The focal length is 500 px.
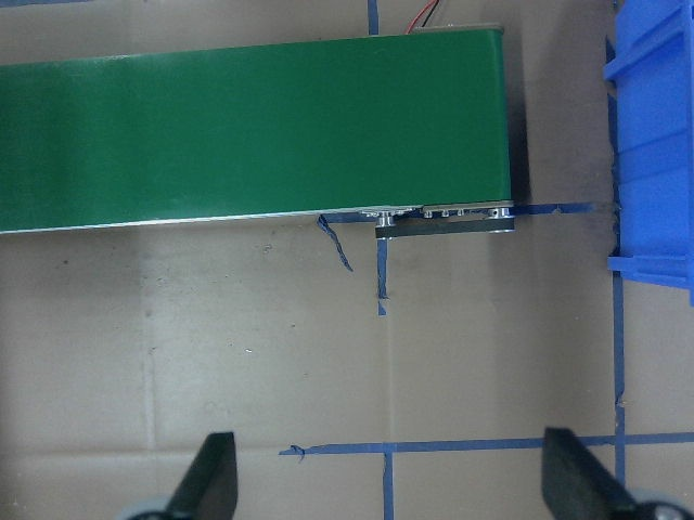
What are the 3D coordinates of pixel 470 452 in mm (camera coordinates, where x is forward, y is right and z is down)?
(521, 125, 199)

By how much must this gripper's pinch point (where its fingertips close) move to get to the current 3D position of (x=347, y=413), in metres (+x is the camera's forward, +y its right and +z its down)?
(0.363, -0.014, 0.101)

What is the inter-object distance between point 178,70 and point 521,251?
36.8cm

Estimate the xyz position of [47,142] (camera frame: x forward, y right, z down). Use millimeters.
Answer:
(449, -270, -105)

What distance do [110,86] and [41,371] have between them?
0.31 m

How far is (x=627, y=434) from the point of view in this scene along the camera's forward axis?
0.52m

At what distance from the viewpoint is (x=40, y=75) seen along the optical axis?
44.7 cm

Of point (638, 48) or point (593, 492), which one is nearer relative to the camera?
point (593, 492)

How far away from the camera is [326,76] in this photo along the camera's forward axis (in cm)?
44.1

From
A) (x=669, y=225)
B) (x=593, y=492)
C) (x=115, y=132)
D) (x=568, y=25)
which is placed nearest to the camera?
(x=593, y=492)

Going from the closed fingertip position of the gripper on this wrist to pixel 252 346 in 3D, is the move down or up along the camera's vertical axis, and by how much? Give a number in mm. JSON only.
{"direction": "down", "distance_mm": 32}

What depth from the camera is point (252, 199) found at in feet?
1.46

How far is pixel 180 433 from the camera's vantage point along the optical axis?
20.81 inches

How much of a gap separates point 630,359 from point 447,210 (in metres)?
0.26

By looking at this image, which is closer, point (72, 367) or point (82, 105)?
point (82, 105)

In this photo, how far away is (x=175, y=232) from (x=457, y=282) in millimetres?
295

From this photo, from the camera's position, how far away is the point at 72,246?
20.65 inches

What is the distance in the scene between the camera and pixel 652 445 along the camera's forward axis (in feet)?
1.69

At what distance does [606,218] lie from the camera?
510 millimetres

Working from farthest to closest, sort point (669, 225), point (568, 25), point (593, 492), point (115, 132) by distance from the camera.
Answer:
point (568, 25) > point (115, 132) > point (669, 225) > point (593, 492)

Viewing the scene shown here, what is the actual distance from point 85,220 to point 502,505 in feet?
1.62

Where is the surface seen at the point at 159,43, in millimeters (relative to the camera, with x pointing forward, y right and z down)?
(516, -194, -222)

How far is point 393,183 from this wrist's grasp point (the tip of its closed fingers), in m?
0.31

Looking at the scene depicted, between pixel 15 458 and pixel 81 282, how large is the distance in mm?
204

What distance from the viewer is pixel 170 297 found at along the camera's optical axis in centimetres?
52.4

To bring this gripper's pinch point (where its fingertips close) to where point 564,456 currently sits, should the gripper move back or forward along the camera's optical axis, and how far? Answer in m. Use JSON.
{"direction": "back", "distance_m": 0.030}

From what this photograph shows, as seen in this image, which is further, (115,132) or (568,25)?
(568,25)
